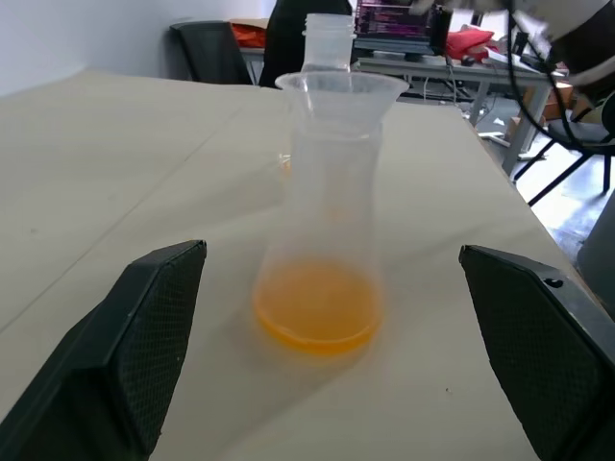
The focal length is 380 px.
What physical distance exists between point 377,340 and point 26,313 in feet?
0.726

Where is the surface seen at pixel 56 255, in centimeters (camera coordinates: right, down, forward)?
(-19.2, 1.8, 28.7)

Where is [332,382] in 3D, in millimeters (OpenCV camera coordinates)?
(14, 82, 205)

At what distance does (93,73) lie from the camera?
0.801 meters

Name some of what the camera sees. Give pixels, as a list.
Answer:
- bottle [322,183]

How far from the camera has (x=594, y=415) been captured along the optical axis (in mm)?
61

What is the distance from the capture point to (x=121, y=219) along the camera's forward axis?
335mm

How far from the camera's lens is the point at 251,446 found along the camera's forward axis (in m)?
0.175

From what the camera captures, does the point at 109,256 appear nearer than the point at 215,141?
Yes

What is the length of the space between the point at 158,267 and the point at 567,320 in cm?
7.5

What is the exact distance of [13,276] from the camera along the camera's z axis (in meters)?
0.265

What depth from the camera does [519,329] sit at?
0.077 metres

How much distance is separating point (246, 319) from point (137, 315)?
180mm

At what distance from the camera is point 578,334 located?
0.062 meters

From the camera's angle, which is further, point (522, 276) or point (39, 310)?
point (39, 310)

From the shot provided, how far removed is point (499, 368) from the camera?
0.086 m

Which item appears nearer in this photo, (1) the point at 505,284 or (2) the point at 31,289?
(1) the point at 505,284

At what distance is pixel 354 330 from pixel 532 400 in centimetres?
16.4
